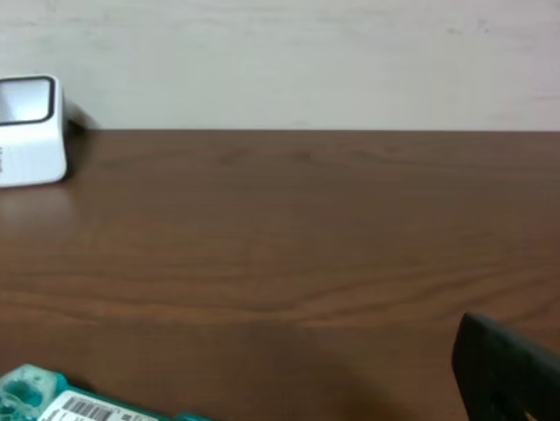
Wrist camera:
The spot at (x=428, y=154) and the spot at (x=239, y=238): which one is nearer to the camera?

the spot at (x=239, y=238)

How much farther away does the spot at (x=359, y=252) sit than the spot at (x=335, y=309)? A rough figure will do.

approximately 6 cm

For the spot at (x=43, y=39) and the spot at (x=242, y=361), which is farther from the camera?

the spot at (x=43, y=39)

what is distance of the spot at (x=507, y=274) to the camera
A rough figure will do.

approximately 39 cm

